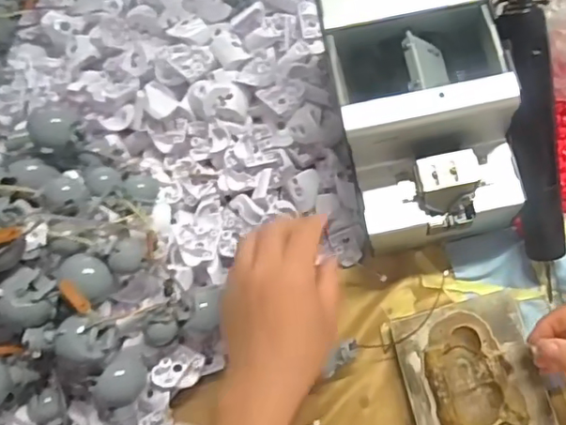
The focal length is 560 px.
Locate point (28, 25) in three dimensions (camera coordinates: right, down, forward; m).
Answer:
(-0.221, -0.171, 0.554)

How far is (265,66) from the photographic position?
0.48m

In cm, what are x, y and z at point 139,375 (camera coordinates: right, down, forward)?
(-9.7, 11.7, 44.4)

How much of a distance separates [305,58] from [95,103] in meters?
0.17

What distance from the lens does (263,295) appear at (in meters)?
0.36

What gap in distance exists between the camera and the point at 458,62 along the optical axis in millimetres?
453

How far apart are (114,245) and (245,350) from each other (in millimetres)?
131

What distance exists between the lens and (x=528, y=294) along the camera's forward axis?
0.45 metres

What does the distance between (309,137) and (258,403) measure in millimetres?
227

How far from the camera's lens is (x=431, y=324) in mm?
441

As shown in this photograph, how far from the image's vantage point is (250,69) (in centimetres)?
48.6

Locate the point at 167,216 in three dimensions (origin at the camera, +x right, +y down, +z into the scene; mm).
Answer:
(-85, 1, 469)

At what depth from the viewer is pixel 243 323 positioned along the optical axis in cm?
36.0

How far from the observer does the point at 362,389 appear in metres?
0.46

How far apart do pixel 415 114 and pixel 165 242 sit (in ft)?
0.71

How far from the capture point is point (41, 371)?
45.3 cm
